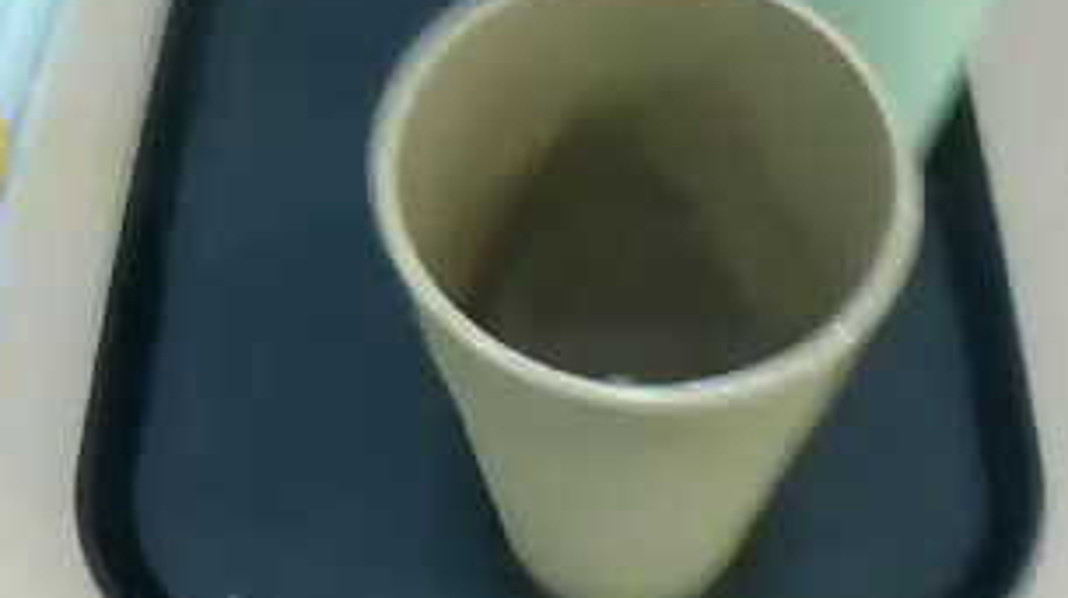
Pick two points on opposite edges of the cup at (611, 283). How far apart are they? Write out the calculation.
Real span ~ 8.3 cm
Edge pixels: (431, 359), (909, 158)
Span in the image = sqrt((909 - 431)**2 + (359 - 158)**2) = 519 px
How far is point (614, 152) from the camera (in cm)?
26.3
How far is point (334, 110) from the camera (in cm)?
40.0
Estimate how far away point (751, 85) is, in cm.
23.5
